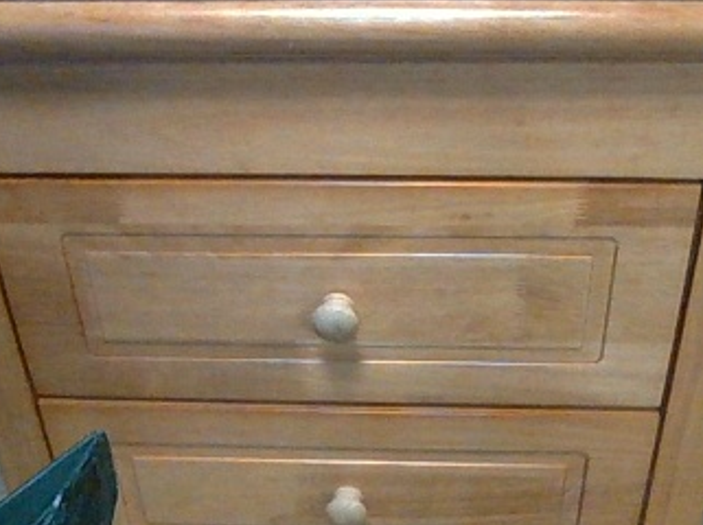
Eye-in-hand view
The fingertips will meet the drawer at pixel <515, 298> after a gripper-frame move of 6.0 centimetres right, 18.3 centimetres down and 31.9 centimetres forward.
